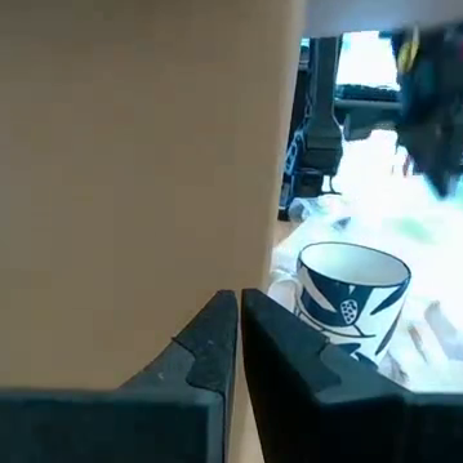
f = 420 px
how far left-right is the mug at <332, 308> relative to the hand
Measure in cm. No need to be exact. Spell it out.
eight centimetres right

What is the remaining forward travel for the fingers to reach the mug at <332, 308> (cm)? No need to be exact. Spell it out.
sixteen centimetres

